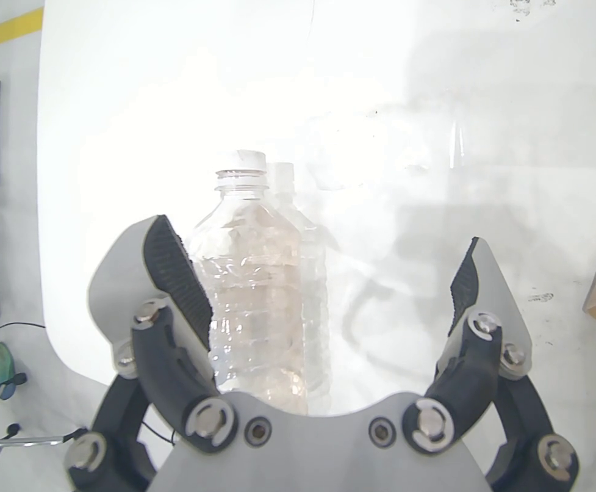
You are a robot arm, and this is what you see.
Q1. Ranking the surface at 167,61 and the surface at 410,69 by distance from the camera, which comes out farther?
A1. The surface at 167,61

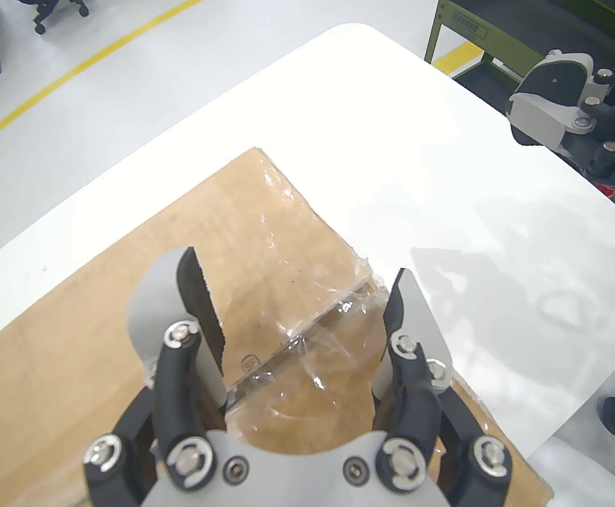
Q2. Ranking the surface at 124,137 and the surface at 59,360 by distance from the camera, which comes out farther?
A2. The surface at 124,137

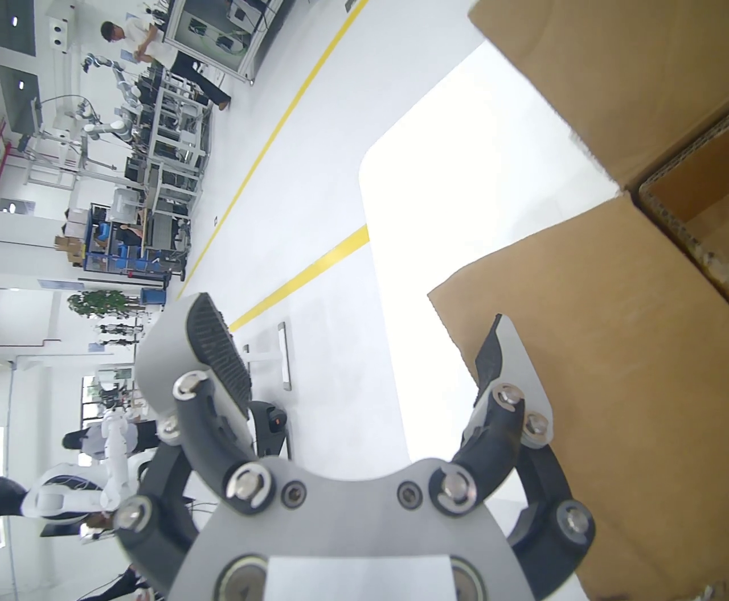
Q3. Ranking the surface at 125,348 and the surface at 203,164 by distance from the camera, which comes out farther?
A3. The surface at 125,348

